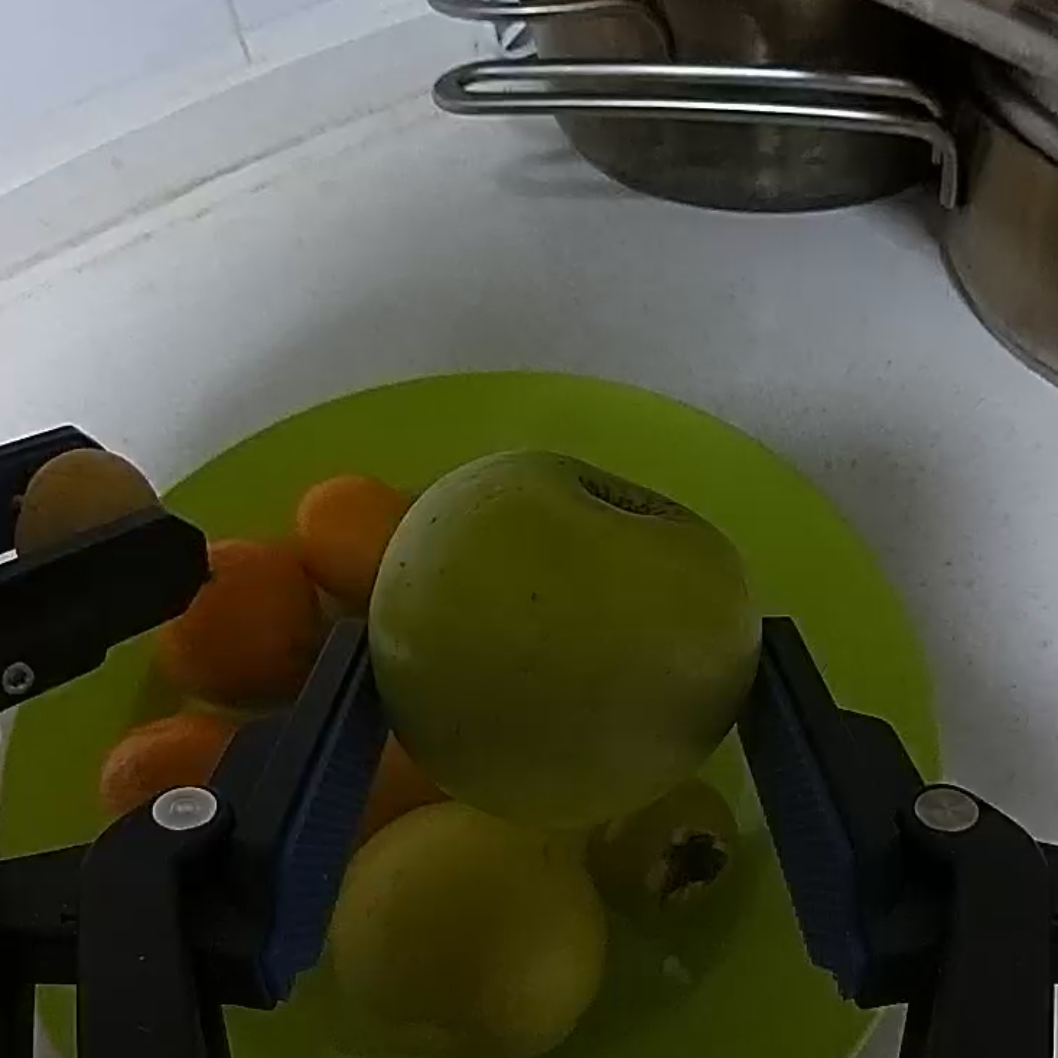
Sorting the green apple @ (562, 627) and the yellow fruit @ (81, 490) by pixel x in ascending order, which comes first, the green apple or the yellow fruit @ (81, 490)?
the yellow fruit
Is it untrue that the green apple is not right of the yellow fruit @ (81, 490)?
yes
Poking the green plate @ (713, 1037) so it moves toward the image's vertical centre line: left or right side?
right
